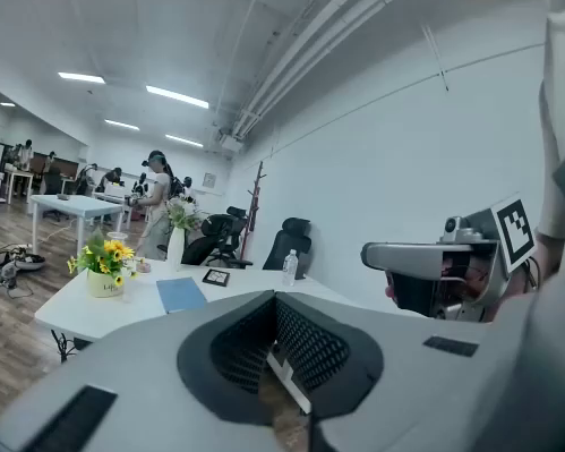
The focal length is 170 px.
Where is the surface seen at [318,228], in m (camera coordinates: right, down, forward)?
(0.321, 0.023, 1.508)

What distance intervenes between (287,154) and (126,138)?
5.927m

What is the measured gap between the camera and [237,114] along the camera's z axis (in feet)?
11.952

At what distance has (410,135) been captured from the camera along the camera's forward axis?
83.8cm

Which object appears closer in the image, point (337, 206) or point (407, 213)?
point (407, 213)

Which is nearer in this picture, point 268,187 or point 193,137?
point 268,187

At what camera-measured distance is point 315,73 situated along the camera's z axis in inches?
73.05

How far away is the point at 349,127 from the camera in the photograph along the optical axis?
1.300 meters

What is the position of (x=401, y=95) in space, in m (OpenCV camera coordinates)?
(0.855, -0.883, 0.860)

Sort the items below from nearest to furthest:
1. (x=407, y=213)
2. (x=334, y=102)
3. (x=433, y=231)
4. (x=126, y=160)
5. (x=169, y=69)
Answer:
(x=433, y=231) < (x=407, y=213) < (x=334, y=102) < (x=169, y=69) < (x=126, y=160)

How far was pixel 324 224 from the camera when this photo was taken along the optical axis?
1.453 meters

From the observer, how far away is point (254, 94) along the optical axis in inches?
90.81

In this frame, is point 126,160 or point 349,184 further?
point 126,160

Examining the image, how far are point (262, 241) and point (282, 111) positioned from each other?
2270 millimetres

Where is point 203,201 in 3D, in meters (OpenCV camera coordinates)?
(-2.674, -0.804, 5.388)

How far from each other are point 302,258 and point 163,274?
80.7 centimetres

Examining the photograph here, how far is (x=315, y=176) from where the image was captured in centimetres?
165.4

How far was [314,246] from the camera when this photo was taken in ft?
4.994

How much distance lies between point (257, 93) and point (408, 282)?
8.846 feet

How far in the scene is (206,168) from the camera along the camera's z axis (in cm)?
540.7

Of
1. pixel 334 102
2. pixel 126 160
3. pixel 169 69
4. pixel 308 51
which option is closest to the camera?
pixel 308 51

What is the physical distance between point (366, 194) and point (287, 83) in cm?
169.2

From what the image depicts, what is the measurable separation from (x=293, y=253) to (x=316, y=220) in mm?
686
